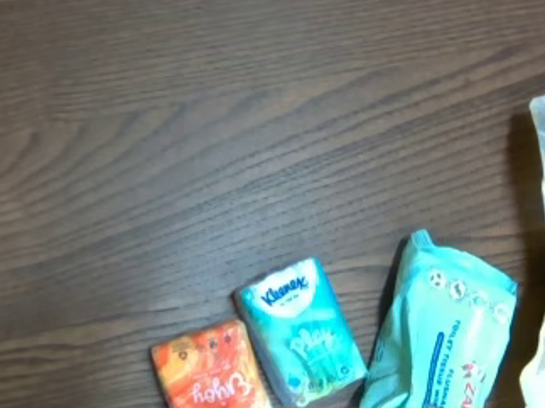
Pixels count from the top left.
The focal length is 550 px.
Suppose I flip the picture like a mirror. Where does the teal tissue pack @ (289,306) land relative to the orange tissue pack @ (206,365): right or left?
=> left
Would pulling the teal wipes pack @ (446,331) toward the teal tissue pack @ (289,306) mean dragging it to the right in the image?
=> no
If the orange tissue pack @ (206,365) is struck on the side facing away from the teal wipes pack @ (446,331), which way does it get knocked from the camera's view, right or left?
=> right
